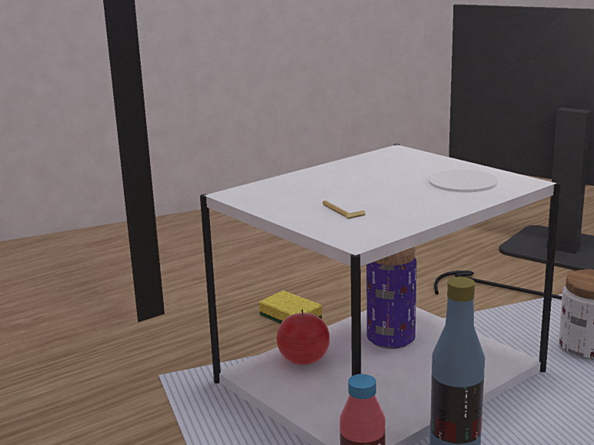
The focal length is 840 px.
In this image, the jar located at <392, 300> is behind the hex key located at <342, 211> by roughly 20 cm.
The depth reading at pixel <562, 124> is 152 cm.
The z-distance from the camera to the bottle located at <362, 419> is 89 cm.
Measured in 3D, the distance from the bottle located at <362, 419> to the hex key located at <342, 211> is 25 cm.
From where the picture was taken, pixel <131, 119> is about 245 cm away.
